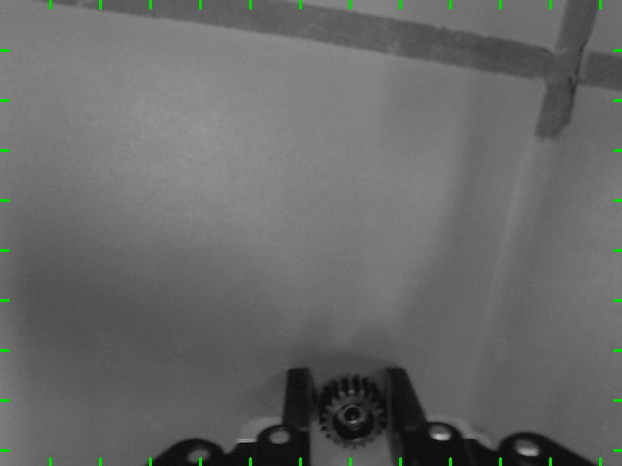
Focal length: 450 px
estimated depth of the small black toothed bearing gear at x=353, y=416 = 14.8 cm
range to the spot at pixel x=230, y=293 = 14.8 cm
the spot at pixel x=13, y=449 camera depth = 15.8 cm
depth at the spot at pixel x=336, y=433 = 14.6 cm
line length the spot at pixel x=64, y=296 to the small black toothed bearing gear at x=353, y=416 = 10.2 cm
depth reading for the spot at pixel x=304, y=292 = 14.8 cm
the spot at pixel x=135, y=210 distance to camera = 14.2 cm
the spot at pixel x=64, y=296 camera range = 14.7 cm
